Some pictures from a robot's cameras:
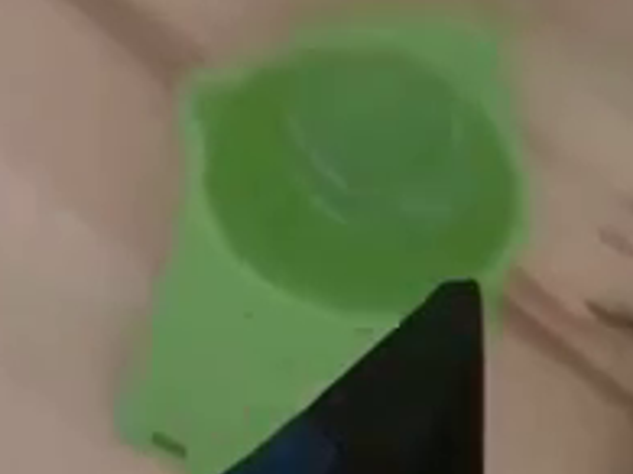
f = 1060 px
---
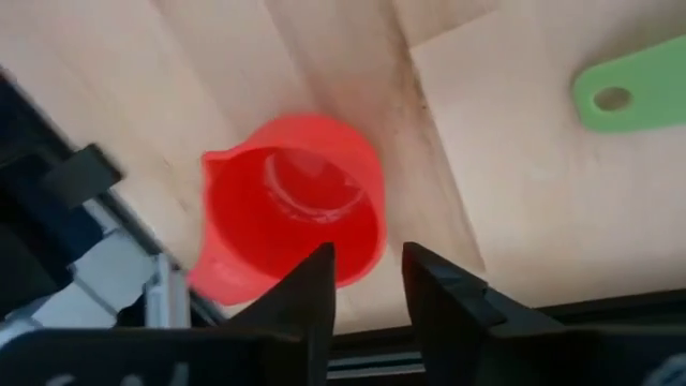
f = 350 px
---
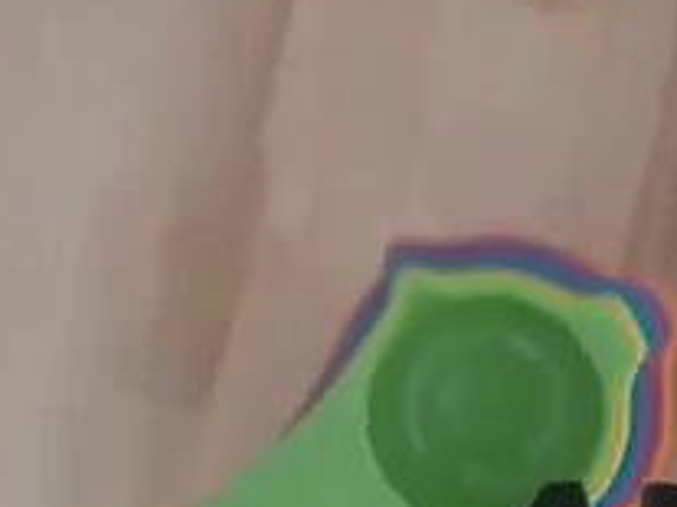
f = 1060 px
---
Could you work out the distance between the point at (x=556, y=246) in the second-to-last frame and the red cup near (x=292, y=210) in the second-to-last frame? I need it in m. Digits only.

0.134

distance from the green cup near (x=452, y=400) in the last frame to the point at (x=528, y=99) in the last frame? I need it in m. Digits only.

0.106

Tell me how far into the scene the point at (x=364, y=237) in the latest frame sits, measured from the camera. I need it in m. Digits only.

0.321

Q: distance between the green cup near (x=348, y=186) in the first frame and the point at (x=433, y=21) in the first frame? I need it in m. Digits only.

0.037

